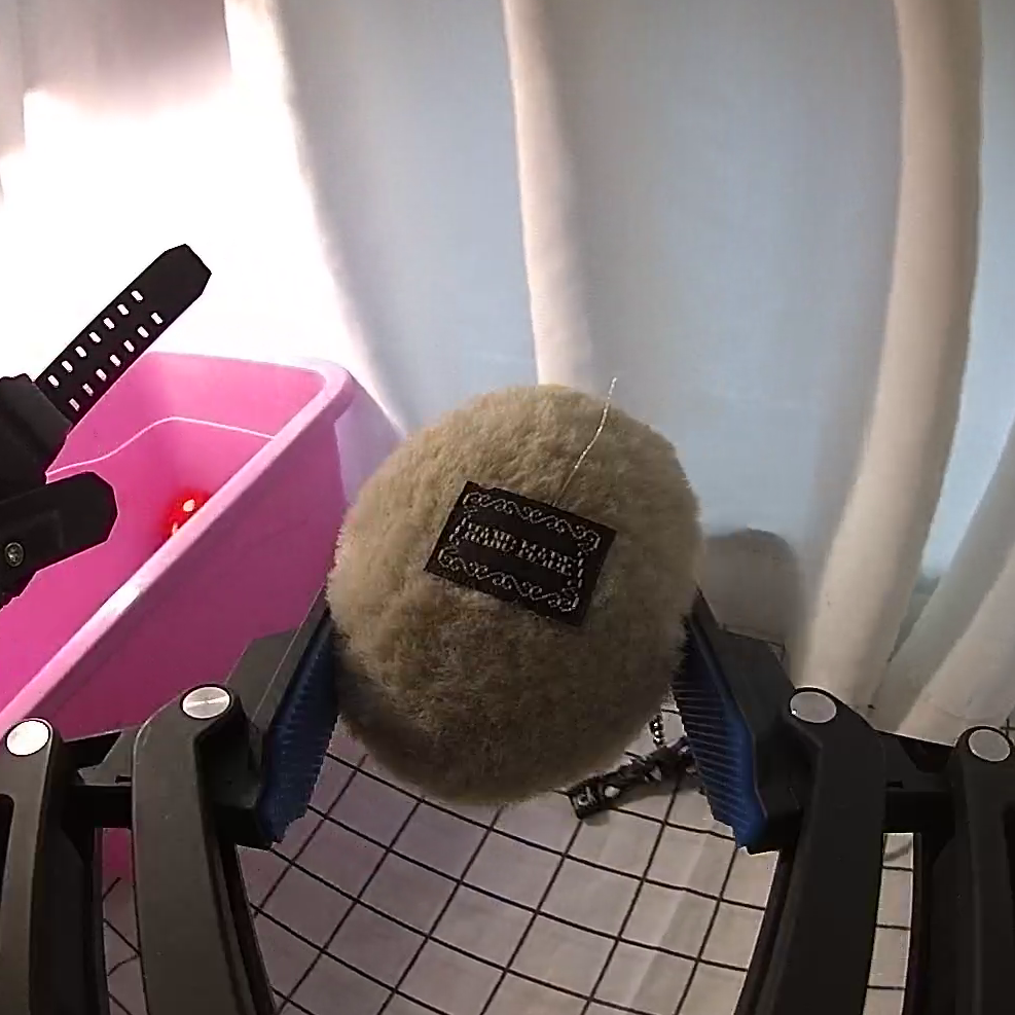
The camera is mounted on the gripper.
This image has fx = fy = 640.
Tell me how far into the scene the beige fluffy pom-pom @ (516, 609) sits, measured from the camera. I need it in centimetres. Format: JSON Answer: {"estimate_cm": 9.4}
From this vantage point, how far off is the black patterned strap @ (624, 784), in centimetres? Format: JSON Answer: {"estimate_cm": 32.8}
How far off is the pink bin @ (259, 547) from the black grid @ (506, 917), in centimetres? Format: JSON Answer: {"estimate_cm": 25.2}
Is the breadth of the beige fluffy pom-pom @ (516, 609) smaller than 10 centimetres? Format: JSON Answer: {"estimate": true}
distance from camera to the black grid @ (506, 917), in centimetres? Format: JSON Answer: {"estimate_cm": 27.1}
